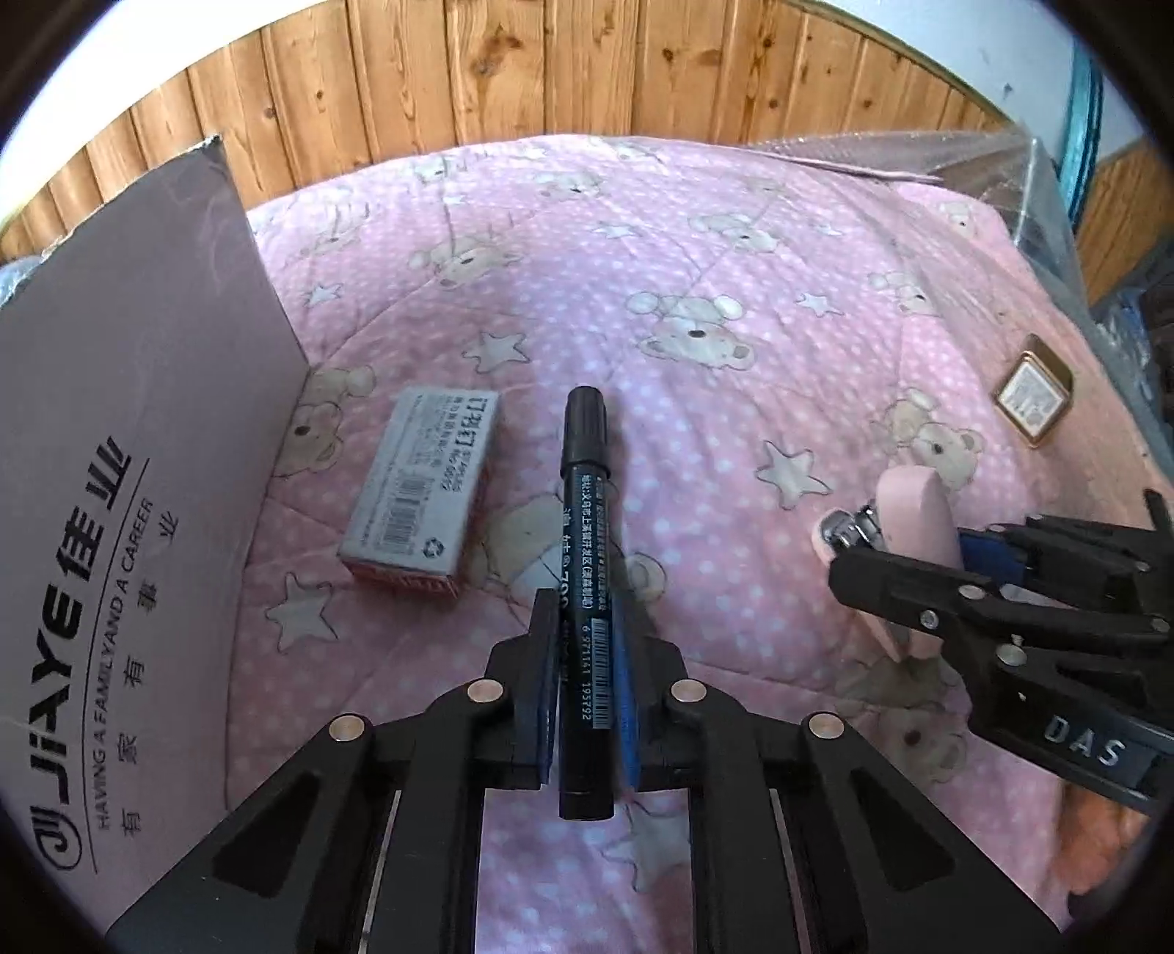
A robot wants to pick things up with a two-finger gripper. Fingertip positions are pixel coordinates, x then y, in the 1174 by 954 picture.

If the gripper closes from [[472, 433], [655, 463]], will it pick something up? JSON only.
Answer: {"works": false, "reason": "finger_hits_object"}

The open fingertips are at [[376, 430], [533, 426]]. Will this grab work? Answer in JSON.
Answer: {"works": true}

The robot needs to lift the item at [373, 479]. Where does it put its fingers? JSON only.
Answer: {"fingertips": [[355, 479], [520, 498]]}

